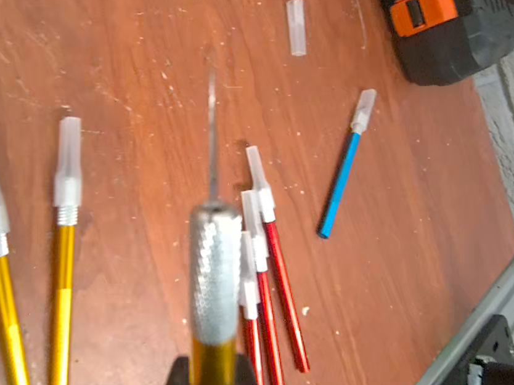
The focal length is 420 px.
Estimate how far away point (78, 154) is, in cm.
19.8
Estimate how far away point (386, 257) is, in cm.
35.7
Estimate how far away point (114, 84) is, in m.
0.229
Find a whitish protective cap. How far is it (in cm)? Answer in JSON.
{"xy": [68, 178], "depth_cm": 19.4}
